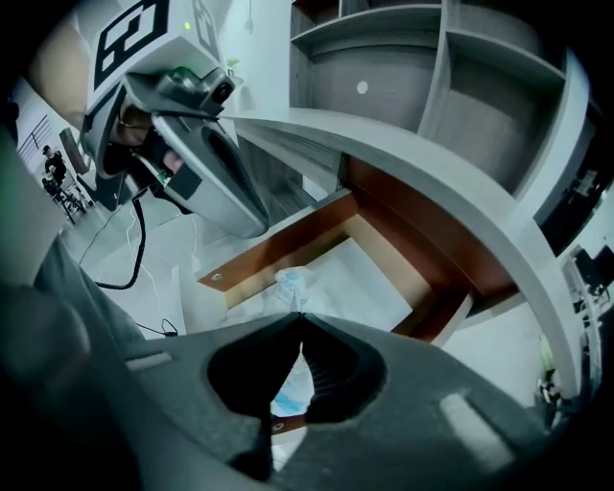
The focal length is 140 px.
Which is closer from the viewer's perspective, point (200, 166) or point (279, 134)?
point (200, 166)

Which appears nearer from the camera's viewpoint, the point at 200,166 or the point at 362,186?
the point at 200,166

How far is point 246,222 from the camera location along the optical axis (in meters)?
0.097

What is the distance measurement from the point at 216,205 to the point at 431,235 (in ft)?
0.576

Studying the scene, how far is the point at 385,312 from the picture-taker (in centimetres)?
13.8

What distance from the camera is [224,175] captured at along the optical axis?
0.077 meters

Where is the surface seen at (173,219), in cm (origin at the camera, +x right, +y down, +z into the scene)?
(-76.5, -14.2, 66.0)

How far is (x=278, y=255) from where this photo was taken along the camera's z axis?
191 mm

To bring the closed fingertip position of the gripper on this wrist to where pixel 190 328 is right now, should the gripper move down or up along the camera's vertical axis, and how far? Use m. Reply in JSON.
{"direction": "down", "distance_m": 0.023}

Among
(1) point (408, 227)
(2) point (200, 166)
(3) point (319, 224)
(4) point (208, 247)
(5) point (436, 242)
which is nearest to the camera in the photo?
(2) point (200, 166)

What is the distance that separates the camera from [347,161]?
15.1cm

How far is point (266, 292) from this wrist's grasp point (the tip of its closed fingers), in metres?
0.078

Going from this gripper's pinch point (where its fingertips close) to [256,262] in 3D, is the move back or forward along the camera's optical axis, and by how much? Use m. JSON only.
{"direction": "forward", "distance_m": 0.071}

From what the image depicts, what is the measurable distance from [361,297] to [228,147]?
19.6cm

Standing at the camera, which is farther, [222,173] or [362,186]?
[362,186]

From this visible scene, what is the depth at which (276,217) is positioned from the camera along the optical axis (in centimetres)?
93.0

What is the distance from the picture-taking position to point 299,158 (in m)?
0.214

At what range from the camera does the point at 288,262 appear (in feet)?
0.647

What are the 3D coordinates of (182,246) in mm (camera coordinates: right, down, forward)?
(-818, 22, 797)

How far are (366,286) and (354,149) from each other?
139mm

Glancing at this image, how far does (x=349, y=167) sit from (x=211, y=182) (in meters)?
0.145

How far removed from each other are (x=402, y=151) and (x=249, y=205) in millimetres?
107

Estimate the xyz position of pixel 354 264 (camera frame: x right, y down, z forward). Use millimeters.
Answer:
(60, 25, 172)

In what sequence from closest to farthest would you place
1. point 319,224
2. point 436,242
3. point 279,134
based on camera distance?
1. point 436,242
2. point 319,224
3. point 279,134

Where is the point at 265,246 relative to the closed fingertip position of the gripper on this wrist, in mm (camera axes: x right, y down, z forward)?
(-40, -49, 59)

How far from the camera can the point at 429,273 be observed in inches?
5.60

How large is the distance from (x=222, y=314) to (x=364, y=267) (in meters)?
0.188
